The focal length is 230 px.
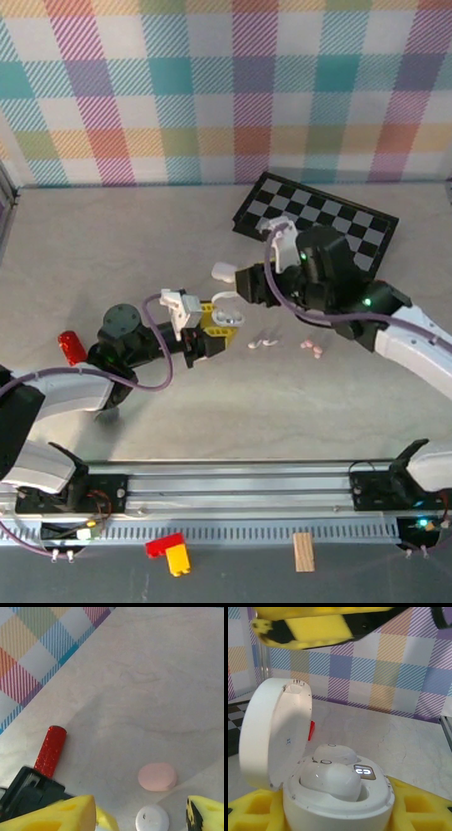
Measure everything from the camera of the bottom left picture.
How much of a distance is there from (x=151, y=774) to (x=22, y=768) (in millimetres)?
211

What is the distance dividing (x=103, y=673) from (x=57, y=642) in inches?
9.07

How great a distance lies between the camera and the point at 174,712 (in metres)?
0.422

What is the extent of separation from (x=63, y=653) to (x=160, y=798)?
0.567m

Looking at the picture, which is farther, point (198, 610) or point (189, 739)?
point (198, 610)

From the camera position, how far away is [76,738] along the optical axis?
1.657ft

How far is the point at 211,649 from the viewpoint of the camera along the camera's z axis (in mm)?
460

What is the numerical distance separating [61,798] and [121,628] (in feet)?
1.918

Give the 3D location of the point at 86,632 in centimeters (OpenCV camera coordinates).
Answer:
(-8.3, -28.7, 77.4)

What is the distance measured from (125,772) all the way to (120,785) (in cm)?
2.4

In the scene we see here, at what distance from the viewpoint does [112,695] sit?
1.721ft

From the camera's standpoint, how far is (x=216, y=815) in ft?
0.224

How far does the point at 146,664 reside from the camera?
528 millimetres

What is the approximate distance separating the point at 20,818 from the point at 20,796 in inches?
4.43

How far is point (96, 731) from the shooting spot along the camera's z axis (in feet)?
1.600

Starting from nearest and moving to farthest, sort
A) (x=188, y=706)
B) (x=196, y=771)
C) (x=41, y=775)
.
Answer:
(x=41, y=775), (x=196, y=771), (x=188, y=706)

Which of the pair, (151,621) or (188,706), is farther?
(151,621)

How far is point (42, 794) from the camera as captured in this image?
6.76 inches

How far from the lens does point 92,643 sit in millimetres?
684

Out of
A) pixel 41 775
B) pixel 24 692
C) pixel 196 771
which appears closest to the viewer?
pixel 41 775

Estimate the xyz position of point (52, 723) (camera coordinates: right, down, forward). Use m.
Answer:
(-0.141, 0.012, 0.569)

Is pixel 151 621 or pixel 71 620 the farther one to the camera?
pixel 71 620

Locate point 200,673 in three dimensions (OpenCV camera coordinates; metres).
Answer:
(0.177, -0.090, 0.441)
